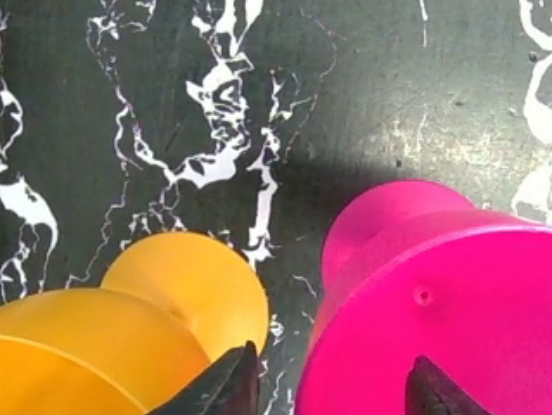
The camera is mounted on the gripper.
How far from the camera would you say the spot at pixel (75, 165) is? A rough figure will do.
Estimated at 295 millimetres.
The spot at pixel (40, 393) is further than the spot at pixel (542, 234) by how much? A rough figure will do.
The spot at pixel (40, 393) is farther by 87 millimetres.
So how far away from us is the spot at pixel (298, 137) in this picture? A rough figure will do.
I'd say 286 millimetres.
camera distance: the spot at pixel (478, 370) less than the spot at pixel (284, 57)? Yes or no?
Yes
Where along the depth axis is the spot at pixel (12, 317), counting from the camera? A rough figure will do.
Close to 148 millimetres.
